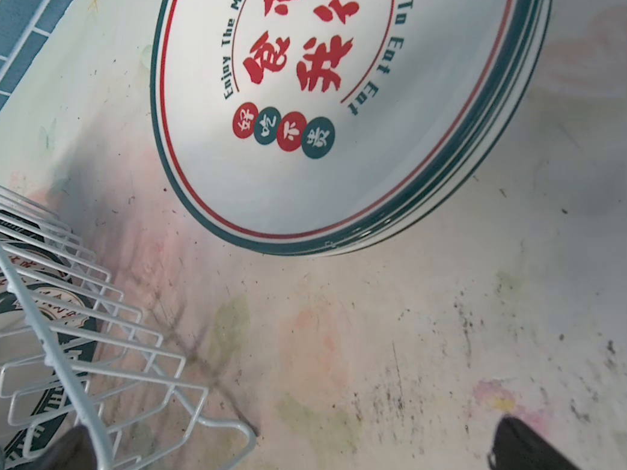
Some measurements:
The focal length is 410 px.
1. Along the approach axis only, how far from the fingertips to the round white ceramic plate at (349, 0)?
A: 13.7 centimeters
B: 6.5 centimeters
A
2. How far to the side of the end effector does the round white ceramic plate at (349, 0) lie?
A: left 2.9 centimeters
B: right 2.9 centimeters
B
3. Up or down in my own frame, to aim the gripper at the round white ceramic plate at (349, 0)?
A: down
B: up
B
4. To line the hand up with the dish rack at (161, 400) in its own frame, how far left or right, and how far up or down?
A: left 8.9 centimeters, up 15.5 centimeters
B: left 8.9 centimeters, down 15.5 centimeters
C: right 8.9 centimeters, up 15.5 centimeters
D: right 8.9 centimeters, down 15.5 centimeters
B
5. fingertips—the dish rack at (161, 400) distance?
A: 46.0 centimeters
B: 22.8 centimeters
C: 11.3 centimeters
B
